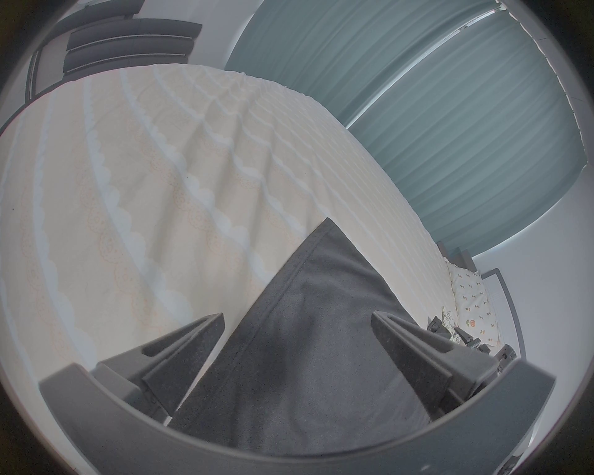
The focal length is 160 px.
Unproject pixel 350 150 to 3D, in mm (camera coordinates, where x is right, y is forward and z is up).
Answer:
(229, 609, 369)

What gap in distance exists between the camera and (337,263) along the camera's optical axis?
202 mm

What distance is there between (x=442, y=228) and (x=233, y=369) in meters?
1.86

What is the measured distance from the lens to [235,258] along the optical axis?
0.440 ft

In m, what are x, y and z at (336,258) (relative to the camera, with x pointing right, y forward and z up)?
(0.052, 0.205, -0.028)

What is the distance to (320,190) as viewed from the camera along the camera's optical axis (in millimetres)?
278

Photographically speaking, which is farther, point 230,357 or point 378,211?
point 378,211

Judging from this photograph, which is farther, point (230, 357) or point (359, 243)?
point (359, 243)

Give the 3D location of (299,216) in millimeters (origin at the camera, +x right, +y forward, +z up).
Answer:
(4, 211, 28)

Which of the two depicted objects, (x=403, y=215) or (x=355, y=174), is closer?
(x=355, y=174)

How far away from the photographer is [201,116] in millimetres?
190

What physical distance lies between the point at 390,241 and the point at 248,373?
1.360 ft

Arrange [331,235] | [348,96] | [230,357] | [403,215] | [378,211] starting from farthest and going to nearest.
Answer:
[348,96] > [403,215] > [378,211] > [331,235] > [230,357]

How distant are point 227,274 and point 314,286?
8.7 cm

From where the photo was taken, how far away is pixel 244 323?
0.11m

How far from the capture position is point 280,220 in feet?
0.61

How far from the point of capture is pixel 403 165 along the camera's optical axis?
1.12 m

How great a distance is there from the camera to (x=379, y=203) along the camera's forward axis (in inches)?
18.47

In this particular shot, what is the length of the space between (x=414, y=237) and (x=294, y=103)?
74.5 centimetres

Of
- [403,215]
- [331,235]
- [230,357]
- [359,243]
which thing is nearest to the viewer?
[230,357]

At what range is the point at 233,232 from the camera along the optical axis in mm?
144

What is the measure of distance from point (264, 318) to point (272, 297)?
0.02 metres

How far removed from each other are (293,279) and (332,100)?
1534mm
